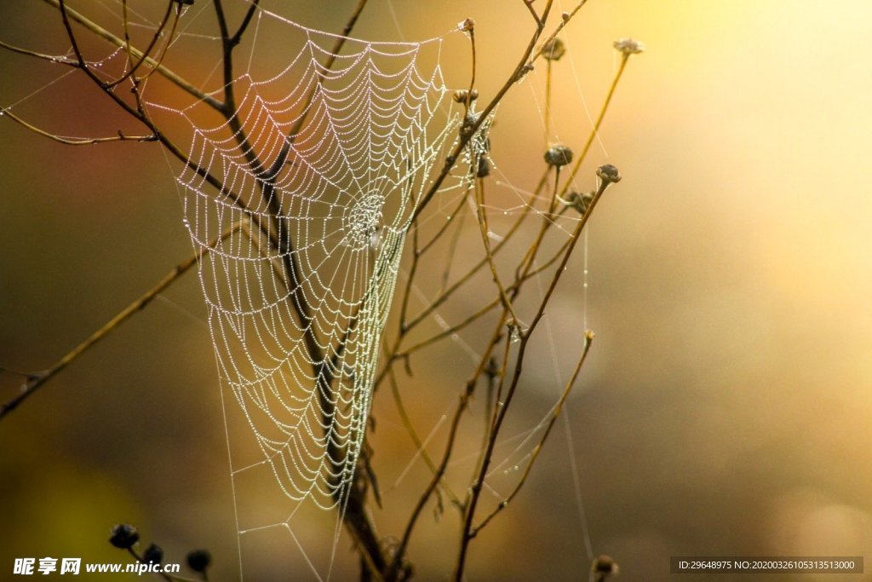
Q: Report the depth value at the thin twig @ <544, 436>.
A: 53.4cm
Q: Estimate depth: the spot at <358, 104>.
A: 74.8cm
Q: Estimate the distance that separates the thin twig @ <544, 436> and the spot at <355, 147>.
A: 28.3cm
Q: Report the depth value at the spot at <418, 14>.
A: 79.9cm
